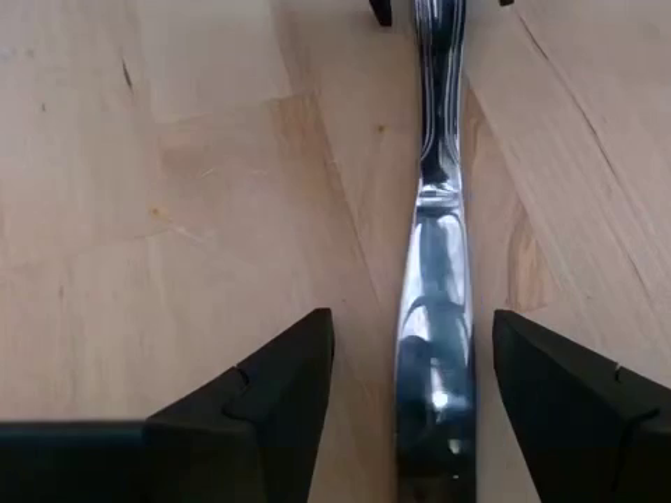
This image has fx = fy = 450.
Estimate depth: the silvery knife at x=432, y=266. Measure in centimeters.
Looks like 9.7 cm.
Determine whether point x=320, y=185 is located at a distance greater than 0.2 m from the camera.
nope
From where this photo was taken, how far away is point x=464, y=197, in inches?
4.2 in or so.
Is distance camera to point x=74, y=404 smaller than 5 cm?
nope
